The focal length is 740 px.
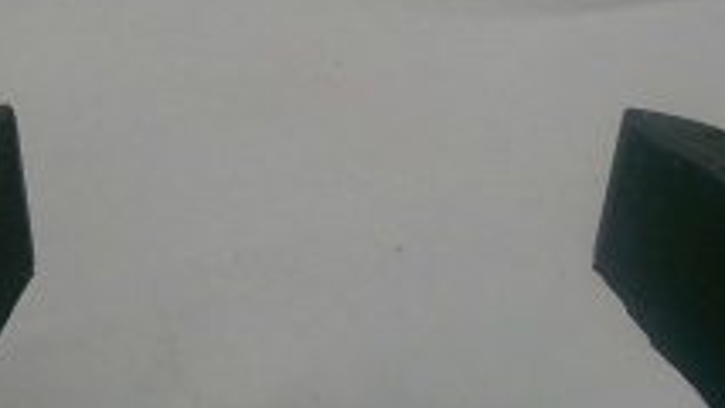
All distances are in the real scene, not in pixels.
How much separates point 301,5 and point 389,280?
14.0 cm

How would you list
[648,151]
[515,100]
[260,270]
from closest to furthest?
[648,151], [260,270], [515,100]

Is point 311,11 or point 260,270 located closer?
point 260,270

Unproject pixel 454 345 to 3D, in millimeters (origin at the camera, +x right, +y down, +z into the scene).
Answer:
(20, 32, 173)

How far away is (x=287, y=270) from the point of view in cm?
18.0

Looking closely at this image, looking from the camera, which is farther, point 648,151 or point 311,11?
point 311,11

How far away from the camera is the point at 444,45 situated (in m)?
0.275

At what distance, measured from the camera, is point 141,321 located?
0.525ft

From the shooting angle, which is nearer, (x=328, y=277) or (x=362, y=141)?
(x=328, y=277)

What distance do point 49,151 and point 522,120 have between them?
0.148 metres

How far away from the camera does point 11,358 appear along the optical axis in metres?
0.146

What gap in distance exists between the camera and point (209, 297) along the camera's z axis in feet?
0.553

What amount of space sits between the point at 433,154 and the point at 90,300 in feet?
0.361

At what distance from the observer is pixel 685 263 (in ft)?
0.299

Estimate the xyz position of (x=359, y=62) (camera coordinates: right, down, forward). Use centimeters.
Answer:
(-0.2, -4.9, 25.8)

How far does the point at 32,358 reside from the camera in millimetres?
147

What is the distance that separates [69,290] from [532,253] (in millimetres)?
117

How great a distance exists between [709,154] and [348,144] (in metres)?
0.139

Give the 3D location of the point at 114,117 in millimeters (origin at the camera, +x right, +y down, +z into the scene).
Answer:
(-74, -26, 212)

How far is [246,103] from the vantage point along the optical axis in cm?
22.9

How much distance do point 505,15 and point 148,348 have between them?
0.208m

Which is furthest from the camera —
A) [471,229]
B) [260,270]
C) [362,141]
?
[362,141]

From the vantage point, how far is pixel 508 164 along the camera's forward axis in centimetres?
22.7
